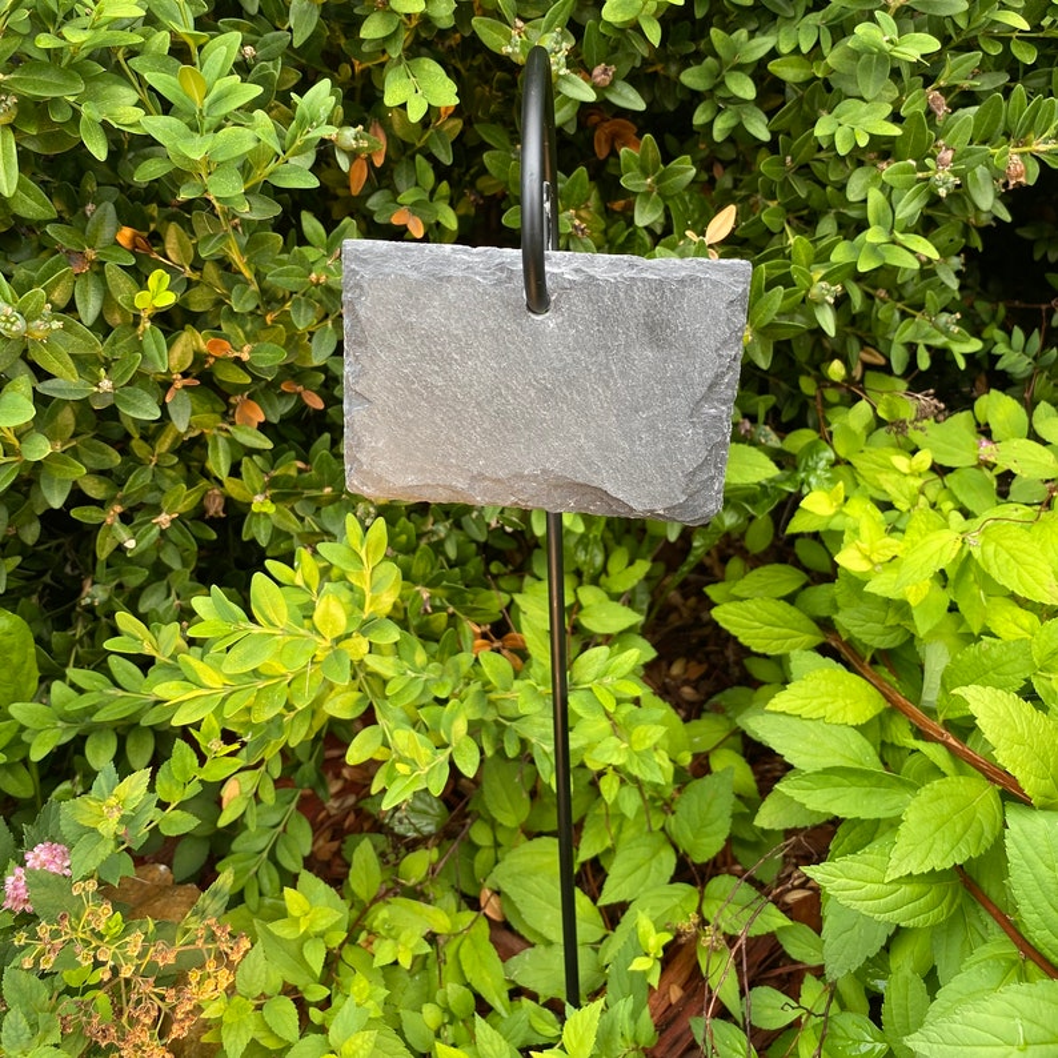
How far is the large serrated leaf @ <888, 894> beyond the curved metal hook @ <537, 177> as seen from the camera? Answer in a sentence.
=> My estimate is 14.7 centimetres.
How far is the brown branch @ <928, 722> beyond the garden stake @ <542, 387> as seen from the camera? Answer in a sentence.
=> My estimate is 18.5 centimetres.
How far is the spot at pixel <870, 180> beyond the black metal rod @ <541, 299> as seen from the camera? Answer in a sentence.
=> My estimate is 21.1 centimetres.
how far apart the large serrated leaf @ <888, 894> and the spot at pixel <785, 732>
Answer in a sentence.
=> The distance is about 9.3 centimetres.
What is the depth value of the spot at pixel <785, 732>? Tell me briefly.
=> Close to 65.1 centimetres.
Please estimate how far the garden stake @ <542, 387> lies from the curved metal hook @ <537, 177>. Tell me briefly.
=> Roughly 6.8 centimetres.
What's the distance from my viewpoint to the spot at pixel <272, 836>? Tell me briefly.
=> Maybe 69.2 centimetres.
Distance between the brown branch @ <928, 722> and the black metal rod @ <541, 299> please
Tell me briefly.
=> approx 31.5 centimetres
